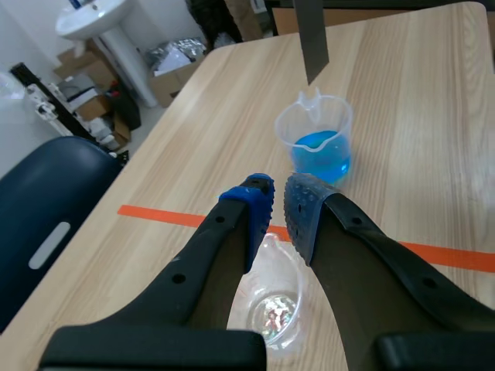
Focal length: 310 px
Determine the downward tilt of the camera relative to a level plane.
44 degrees

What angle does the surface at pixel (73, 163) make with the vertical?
29 degrees

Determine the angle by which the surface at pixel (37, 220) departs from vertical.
10 degrees

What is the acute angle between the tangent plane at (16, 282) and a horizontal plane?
81 degrees

